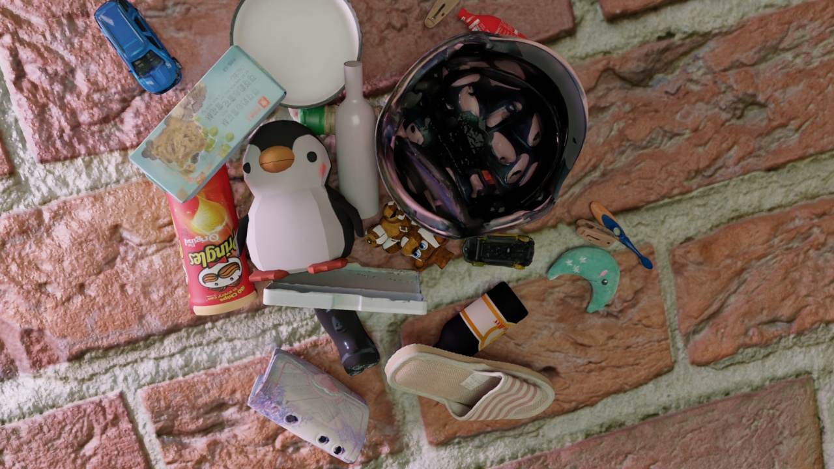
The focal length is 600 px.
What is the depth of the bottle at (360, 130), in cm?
73.5
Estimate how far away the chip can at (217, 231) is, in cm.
75.8
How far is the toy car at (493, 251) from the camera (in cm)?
83.3
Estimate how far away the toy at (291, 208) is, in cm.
74.3
